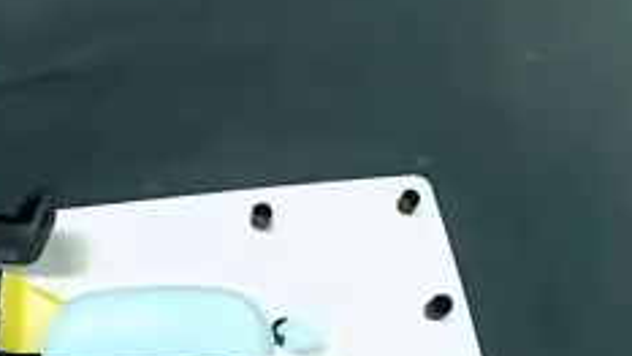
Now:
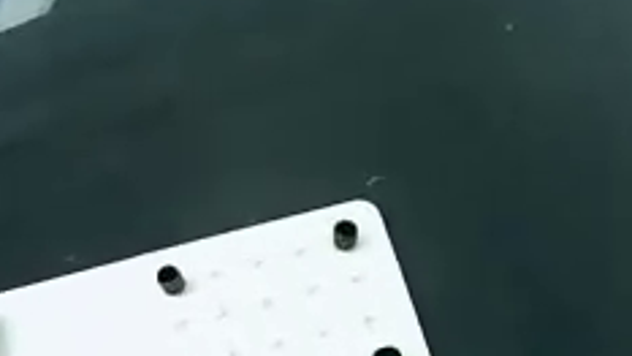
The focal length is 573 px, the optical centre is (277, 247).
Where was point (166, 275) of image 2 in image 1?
[261, 211]
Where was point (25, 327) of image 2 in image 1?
[106, 242]
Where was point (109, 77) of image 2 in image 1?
[188, 26]
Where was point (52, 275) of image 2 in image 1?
[135, 198]
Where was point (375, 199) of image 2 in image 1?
[430, 178]
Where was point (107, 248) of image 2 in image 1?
[187, 181]
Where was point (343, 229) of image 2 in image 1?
[408, 197]
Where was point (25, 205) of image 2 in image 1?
[103, 128]
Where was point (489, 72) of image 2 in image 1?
[516, 89]
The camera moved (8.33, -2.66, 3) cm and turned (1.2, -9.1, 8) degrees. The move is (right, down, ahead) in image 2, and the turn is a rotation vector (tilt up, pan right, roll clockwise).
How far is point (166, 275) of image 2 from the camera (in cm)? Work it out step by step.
Match in image 1: (261, 211)
Lens distortion: small
With the camera's turn undone = (261, 211) rotated by (-1.2, 9.1, -8) degrees = (348, 219)
Shift in x = 348 - 166 = 182 px
Pixels from centre = 348 - 277 = 71 px
Depth = (focal length * move right - pixels from centre * move ahead) / shift = (573 * 8.33 - 71 * 3) / 182 = (4773.09 - 213) / 182 = 4560.09 / 182 = 25.1 cm
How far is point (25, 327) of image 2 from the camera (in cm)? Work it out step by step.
Match in image 1: (106, 242)
Lens distortion: too large to triangulate
Estimated depth ~ 25.4 cm
